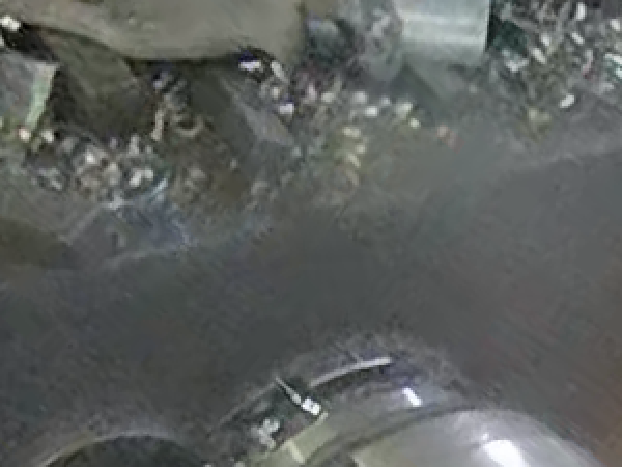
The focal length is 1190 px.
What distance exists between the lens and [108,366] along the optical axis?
0.451m

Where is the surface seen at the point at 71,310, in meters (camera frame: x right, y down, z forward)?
(-0.086, 0.028, 0.430)

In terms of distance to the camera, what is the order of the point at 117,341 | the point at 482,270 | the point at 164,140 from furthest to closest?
1. the point at 482,270
2. the point at 164,140
3. the point at 117,341

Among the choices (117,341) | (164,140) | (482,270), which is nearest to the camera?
(117,341)

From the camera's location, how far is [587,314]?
616mm

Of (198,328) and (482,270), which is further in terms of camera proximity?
(482,270)

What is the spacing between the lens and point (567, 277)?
23.03 inches

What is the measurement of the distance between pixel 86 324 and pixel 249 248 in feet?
0.230

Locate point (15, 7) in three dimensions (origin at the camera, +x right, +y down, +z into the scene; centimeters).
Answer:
(-12.0, -9.2, 49.2)

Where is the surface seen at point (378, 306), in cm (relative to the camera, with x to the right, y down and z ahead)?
(3.0, 3.2, 52.1)

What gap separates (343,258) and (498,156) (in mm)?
87

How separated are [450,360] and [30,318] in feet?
0.732

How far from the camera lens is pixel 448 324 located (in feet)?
1.817

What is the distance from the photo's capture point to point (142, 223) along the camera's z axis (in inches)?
17.56

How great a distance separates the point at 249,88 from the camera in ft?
1.625

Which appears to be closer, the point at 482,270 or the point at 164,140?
the point at 164,140

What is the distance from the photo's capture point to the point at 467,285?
0.545 meters

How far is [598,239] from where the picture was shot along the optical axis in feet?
1.902

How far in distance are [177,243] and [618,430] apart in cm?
36.6

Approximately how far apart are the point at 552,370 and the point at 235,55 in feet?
0.834

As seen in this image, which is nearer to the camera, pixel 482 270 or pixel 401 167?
pixel 401 167

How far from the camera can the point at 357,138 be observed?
0.493 metres

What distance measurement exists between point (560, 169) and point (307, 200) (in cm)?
13.2
